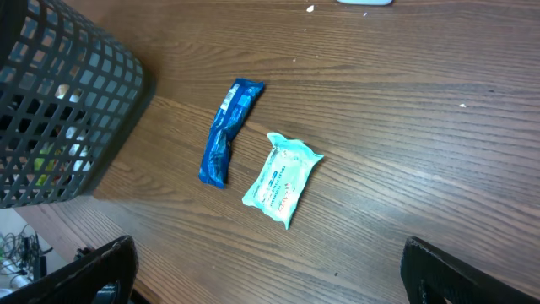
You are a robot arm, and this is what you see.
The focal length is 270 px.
the blue packet seen at [246, 89] forward distance from tips along the gripper's axis: 37.5 cm
the teal packet seen at [272, 195] depth (from camera): 39.4 cm
the blue packet seen at [246, 89] side-to-side offset from the jaws: left: 3.6 cm
